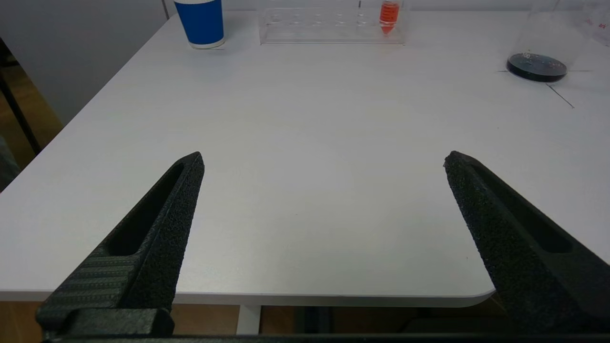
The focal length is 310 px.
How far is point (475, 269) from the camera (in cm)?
22.2
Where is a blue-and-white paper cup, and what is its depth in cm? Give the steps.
Pixel: (206, 26)
Opposite edges: (183, 24), (222, 21)
Size in the image = √((222 − 183)² + (24 − 21)²) = 39 px
Physical size ≈ 6.0 cm
Depth = focal length × physical size / size in the image = 310 × 6.0 / 39 = 47.7 cm
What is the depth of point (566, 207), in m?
0.26
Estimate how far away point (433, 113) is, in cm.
36.7
